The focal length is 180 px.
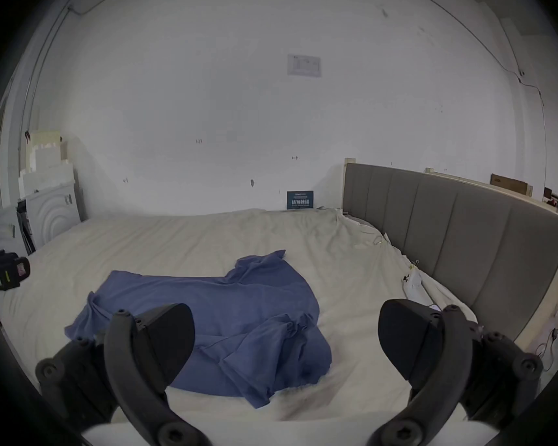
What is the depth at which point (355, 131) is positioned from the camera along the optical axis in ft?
3.487

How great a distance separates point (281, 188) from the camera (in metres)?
1.166

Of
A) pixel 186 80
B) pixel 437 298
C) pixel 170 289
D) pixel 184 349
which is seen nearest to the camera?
pixel 184 349

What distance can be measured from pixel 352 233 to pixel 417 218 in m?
0.295

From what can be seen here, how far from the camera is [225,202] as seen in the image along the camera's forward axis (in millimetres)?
1167

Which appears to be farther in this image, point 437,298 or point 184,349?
point 437,298

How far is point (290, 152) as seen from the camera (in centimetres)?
109.2

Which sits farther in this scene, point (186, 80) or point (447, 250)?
point (186, 80)

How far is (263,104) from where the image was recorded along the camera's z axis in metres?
0.973

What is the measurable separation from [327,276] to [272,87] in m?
1.092

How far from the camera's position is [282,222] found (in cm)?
92.3

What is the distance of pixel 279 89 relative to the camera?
94.3 cm

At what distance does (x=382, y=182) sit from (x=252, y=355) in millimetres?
732

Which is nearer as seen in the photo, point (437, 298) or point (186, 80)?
point (437, 298)

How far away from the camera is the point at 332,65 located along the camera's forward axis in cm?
88.8

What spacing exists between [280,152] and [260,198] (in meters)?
0.319

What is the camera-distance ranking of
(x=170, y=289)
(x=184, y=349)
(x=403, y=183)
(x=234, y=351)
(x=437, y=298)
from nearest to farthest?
(x=184, y=349)
(x=234, y=351)
(x=437, y=298)
(x=170, y=289)
(x=403, y=183)

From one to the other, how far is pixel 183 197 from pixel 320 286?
3.460 feet

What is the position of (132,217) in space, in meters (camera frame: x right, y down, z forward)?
(-1.042, -0.028, 1.053)

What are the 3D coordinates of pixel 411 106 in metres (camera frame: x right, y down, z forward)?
(1.024, -0.907, 0.994)

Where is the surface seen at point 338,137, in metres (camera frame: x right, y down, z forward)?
(0.386, -0.552, 1.076)

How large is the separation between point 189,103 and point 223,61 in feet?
1.164

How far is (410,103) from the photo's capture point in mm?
986
